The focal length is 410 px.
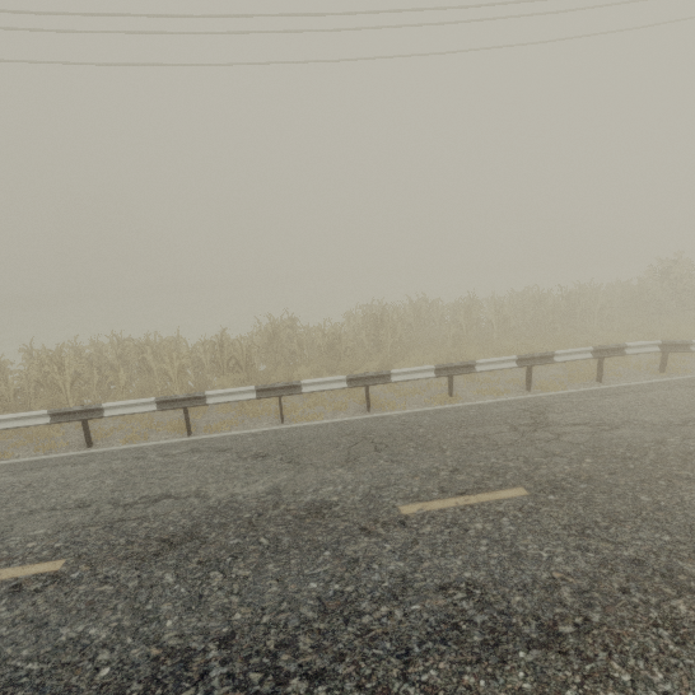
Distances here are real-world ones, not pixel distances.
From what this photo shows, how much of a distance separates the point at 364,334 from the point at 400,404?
4.62 metres

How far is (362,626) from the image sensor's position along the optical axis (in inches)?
144

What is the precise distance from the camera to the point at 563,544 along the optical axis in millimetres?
4535

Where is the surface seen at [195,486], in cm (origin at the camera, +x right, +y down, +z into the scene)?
(-235, 216, 619)

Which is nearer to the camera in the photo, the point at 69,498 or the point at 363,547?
the point at 363,547

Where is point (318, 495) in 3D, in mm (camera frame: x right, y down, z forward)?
(-412, 2122, 5741)

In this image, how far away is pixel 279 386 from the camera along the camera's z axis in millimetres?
8666

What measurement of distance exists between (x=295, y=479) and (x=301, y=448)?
3.71 ft

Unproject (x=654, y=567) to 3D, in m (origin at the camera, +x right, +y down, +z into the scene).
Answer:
(3.13, 2.25, 4.16)

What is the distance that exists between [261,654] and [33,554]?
3404 mm

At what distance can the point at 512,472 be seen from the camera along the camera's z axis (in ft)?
19.8

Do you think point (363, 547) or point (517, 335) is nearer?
point (363, 547)

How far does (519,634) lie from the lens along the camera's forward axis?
3.52 m

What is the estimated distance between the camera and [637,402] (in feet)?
27.8

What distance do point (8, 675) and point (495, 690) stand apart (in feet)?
13.3

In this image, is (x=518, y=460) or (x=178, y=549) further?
(x=518, y=460)

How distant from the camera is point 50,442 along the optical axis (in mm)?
8940

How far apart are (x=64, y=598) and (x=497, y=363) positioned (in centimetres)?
877

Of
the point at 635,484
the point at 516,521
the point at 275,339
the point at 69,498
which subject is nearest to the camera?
the point at 516,521

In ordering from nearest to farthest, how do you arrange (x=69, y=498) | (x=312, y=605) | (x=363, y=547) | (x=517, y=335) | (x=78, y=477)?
(x=312, y=605), (x=363, y=547), (x=69, y=498), (x=78, y=477), (x=517, y=335)

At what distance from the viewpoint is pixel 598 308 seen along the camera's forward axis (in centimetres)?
1668
